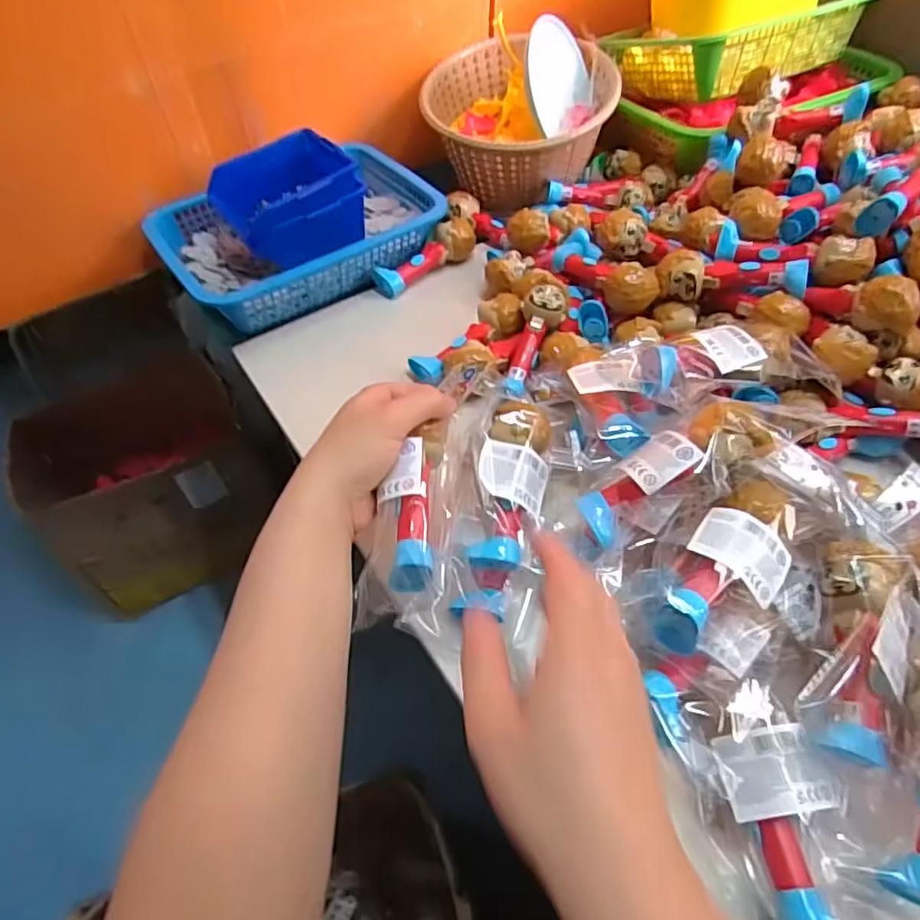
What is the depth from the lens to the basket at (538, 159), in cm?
72.5
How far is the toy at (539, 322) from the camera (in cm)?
53.7
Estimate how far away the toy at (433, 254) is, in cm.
65.5
